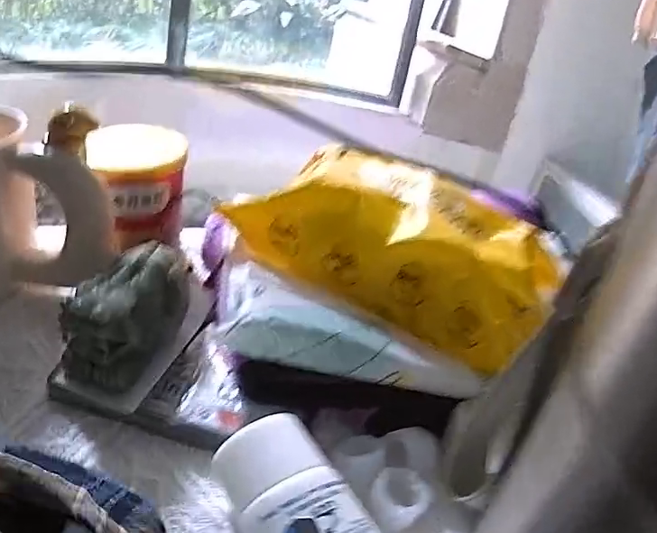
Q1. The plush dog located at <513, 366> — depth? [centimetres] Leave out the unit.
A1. Plush dog not found.

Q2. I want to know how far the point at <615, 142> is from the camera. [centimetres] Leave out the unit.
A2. 151.5

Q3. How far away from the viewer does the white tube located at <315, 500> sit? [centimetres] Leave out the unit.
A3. 14.4

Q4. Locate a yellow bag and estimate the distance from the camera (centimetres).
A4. <396, 247>, 21.4 cm

